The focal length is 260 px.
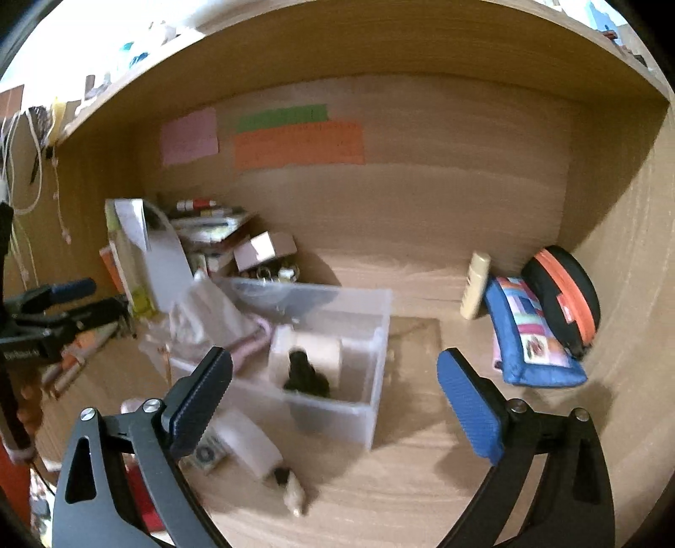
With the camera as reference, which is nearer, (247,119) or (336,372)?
(336,372)

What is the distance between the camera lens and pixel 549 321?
21.4 centimetres

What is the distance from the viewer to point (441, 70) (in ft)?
0.706

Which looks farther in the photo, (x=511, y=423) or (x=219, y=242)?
(x=219, y=242)

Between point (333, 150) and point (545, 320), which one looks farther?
point (333, 150)

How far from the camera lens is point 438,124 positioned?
10.62 inches

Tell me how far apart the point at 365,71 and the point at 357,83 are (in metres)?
0.024

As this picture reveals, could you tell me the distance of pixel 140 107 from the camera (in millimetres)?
221

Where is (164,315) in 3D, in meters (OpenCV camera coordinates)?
(-0.295, 0.060, 0.387)

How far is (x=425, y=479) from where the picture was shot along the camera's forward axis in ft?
0.538

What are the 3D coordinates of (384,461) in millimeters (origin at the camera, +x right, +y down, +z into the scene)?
(45, 158, 185)

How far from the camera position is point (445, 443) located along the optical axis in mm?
191

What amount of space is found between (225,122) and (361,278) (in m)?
0.335

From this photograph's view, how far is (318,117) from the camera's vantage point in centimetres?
30.3

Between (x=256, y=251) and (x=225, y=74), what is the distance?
0.786 ft

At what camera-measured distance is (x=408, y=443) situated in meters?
0.198

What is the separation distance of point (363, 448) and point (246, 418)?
10.8 cm

